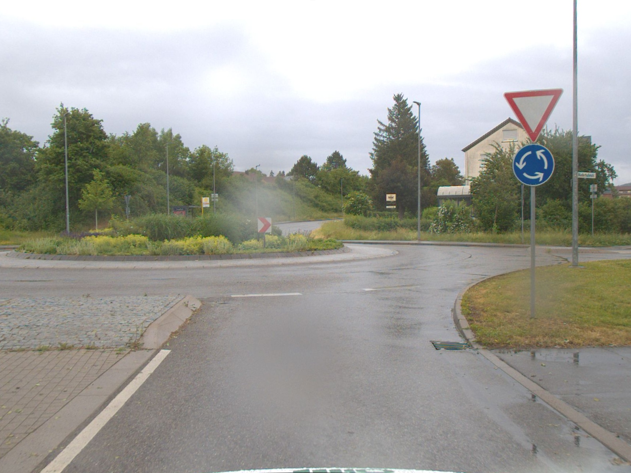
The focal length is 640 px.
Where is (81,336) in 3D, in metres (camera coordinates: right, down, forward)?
(-2.95, 1.20, 8.02)

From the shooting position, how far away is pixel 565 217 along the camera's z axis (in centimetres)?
4851

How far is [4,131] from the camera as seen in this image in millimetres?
64518

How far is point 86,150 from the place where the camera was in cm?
5615

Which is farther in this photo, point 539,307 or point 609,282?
point 609,282

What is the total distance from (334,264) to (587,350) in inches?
436

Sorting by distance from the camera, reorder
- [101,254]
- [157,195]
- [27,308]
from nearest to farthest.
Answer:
[27,308] < [101,254] < [157,195]

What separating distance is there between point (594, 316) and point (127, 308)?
279 inches

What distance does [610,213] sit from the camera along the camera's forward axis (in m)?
40.7

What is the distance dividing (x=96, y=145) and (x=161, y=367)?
176ft

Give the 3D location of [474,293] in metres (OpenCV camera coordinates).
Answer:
(3.04, 1.05, 12.23)

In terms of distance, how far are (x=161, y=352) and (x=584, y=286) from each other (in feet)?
29.6

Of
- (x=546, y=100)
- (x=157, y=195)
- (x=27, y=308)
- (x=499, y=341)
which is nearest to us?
(x=499, y=341)

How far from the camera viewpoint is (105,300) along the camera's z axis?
10941 millimetres

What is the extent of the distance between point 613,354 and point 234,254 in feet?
48.7

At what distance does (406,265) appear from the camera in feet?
63.3

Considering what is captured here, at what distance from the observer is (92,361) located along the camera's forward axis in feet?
23.0

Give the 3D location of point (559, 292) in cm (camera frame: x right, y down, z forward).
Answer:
(455, 100, 1190)

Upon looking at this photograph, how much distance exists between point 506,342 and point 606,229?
3620 cm

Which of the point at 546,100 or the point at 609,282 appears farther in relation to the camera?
the point at 609,282

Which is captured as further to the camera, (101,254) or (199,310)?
(101,254)

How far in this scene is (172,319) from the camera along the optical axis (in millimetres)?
9145

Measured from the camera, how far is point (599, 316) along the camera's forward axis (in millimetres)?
9551
